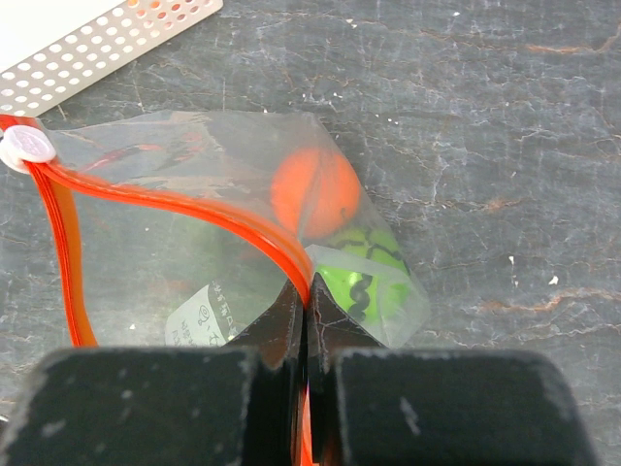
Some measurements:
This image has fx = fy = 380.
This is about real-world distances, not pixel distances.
How much is the distance from point (419, 211) to point (127, 52)?
Answer: approx. 32.3 cm
How much is the distance from point (256, 436) to point (577, 56)?
Answer: approx. 48.8 cm
How much is the distance from point (395, 28) to point (463, 298)?
Answer: approx. 28.1 cm
Let me know the depth of point (127, 52).
Answer: approx. 36.1 cm
I want to know how far point (256, 436) is from the camera.
Answer: approx. 4.1 cm
What depth would a depth sensor at the camera report for point (419, 211)?
Answer: approx. 37.6 cm
Tell me how far into the scene point (577, 56) sits, measured from the camera.
Answer: approx. 38.5 cm
Give me the depth of point (185, 228).
Answer: approx. 37.2 cm
